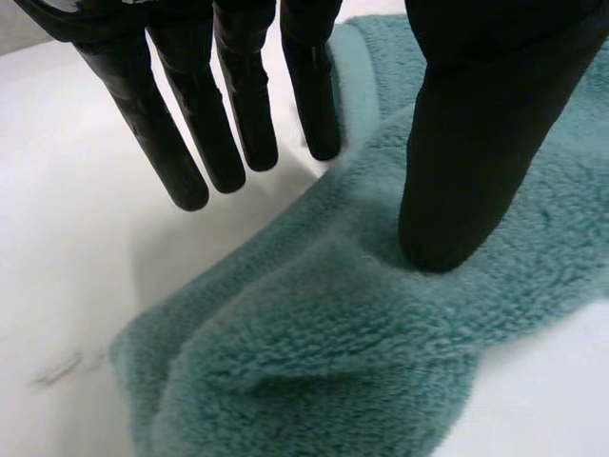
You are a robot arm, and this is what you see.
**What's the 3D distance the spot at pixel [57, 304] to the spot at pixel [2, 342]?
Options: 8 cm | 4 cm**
4 cm

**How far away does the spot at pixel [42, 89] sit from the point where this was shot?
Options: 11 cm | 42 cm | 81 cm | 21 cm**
42 cm

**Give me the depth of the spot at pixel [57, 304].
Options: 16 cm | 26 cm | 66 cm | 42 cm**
26 cm

